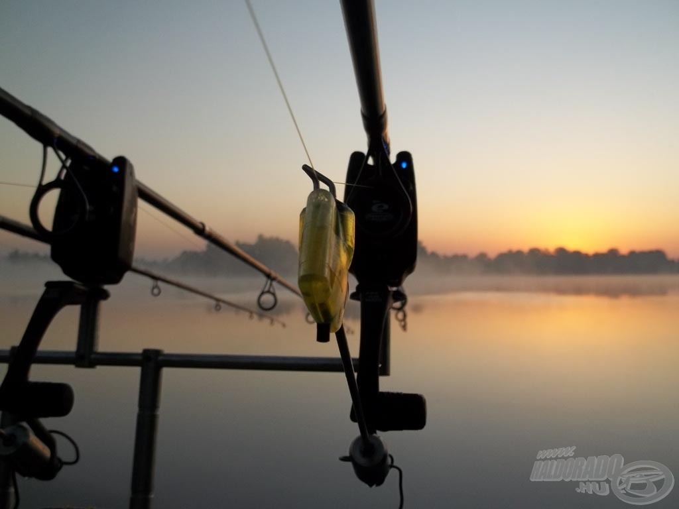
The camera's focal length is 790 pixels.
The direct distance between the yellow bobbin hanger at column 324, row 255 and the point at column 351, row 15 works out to 16.1 cm.
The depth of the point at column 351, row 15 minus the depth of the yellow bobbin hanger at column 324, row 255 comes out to 9.9 cm.
